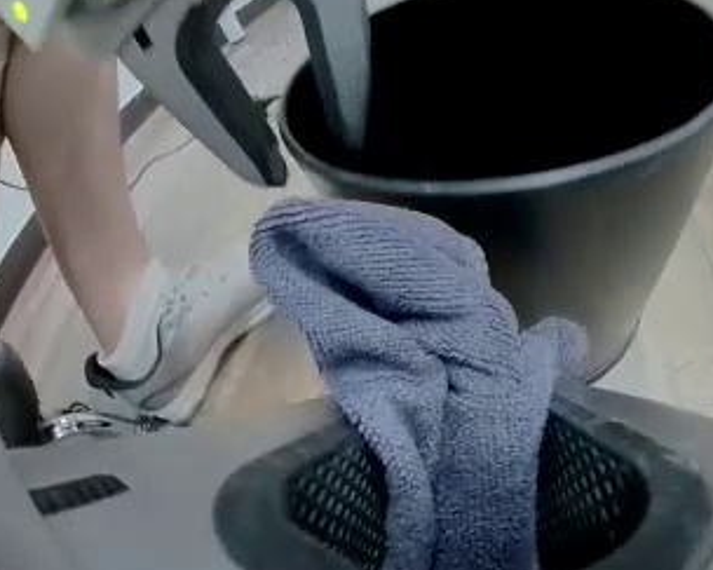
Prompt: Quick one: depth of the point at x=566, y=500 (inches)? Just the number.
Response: 2.8

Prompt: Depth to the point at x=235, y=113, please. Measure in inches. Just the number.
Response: 6.1

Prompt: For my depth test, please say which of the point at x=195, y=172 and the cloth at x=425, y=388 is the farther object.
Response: point at x=195, y=172

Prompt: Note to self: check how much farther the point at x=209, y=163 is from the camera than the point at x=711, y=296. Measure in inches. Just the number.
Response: 19.0

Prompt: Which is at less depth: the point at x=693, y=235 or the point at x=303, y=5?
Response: point at x=303, y=5

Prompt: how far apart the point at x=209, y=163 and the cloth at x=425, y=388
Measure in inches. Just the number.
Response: 29.6

